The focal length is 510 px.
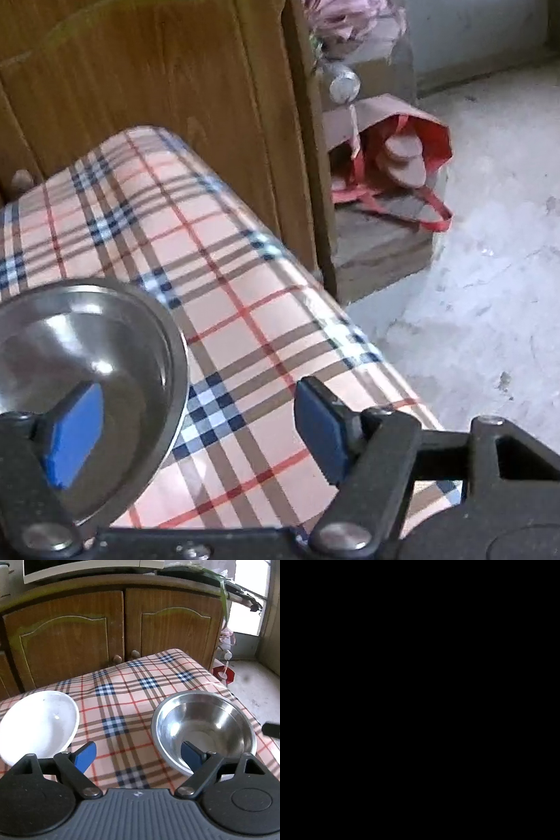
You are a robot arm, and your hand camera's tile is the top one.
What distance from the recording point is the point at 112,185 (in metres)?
0.434

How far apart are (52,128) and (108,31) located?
12.2 centimetres

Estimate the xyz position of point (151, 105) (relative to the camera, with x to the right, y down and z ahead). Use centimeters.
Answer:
(-13.8, -19.5, 52.9)

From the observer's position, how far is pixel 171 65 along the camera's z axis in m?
0.514

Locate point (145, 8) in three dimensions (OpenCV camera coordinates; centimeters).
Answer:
(-13.2, -28.4, 46.3)

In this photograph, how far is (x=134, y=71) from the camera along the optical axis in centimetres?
49.8

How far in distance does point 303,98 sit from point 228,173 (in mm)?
147

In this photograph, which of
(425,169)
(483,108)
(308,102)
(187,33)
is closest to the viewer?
(187,33)

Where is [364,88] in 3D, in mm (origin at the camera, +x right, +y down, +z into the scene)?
(199, -421, 1070)

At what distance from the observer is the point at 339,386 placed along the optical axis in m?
0.256

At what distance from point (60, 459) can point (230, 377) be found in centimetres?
18.4

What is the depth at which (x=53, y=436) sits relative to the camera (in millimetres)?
87

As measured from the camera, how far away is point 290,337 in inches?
11.15

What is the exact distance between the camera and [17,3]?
0.399m

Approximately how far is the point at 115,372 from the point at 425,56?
1.514m

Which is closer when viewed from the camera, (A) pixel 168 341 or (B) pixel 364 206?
(A) pixel 168 341

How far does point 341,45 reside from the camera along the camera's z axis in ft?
2.365

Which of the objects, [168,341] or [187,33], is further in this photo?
[187,33]

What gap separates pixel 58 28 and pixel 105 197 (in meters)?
0.195

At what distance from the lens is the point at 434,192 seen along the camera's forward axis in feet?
3.374

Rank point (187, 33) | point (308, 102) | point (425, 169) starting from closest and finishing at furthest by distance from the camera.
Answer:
point (187, 33)
point (308, 102)
point (425, 169)

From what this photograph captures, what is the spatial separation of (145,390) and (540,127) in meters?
1.410

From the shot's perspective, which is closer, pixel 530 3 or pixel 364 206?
pixel 364 206
